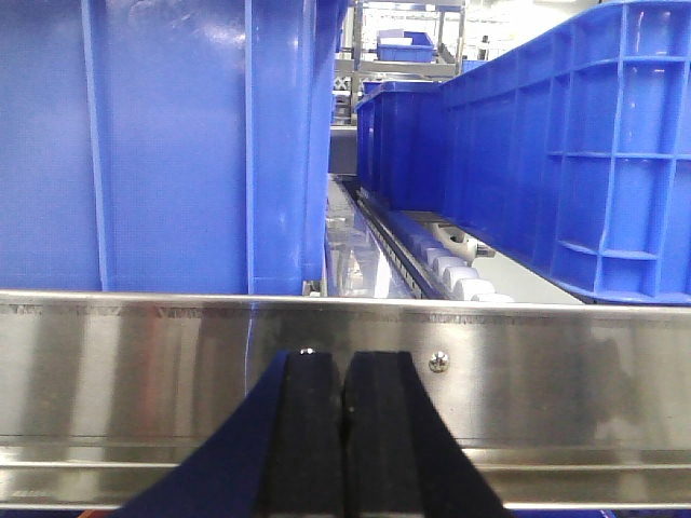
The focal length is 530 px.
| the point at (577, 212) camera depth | 301 millimeters |
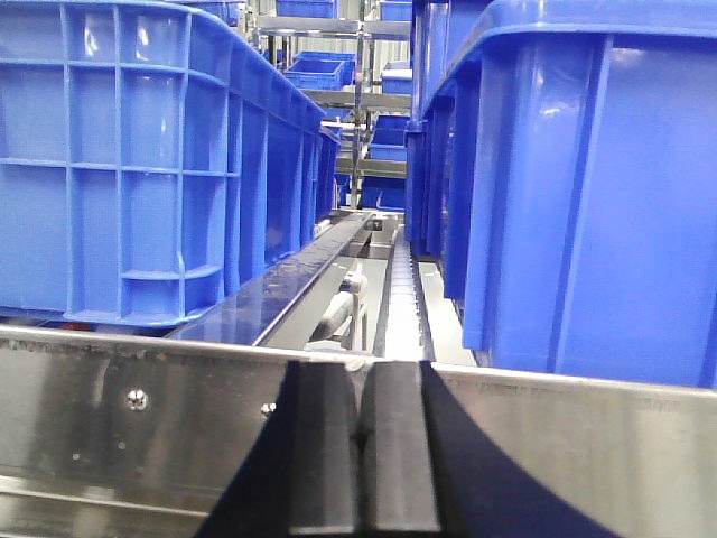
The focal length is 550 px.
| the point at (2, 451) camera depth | 229 millimeters |
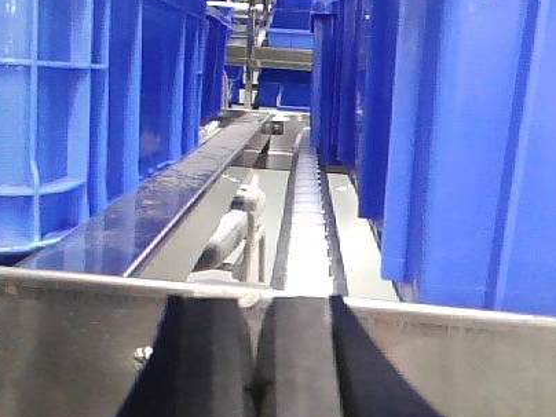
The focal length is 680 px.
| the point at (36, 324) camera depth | 217 millimeters |
